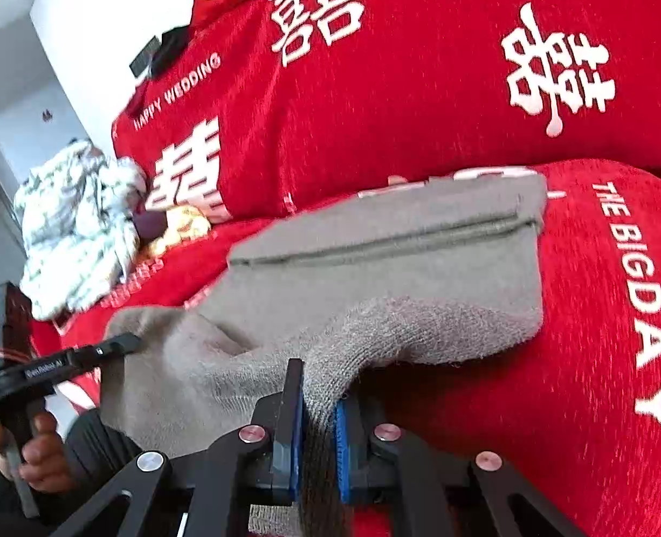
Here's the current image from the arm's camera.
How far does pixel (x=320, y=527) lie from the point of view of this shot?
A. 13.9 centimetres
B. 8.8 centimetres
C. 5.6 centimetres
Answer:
B
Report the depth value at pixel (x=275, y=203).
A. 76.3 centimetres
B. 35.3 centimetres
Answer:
A
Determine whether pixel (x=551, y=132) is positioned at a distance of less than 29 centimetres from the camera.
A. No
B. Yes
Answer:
A
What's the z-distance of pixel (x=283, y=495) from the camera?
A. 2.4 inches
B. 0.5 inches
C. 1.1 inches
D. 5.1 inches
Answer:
A
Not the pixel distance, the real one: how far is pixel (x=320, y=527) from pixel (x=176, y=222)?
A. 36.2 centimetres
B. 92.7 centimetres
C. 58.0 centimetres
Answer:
B
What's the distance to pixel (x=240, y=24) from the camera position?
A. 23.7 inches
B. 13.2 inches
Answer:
A
